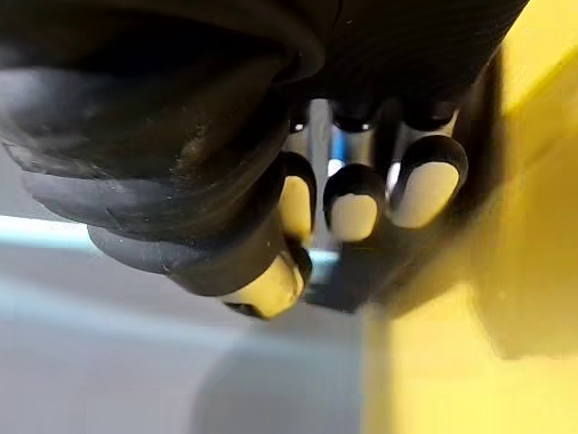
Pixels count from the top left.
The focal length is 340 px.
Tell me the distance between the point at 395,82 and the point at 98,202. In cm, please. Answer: About 7.8 cm apart.
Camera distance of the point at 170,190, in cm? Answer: It's roughly 6.4 cm from the lens.
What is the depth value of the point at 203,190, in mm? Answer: Close to 65 mm.
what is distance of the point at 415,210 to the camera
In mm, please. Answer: It's roughly 133 mm from the lens.
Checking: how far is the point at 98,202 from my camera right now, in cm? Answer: Its depth is about 6.6 cm.
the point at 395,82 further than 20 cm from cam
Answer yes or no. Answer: no
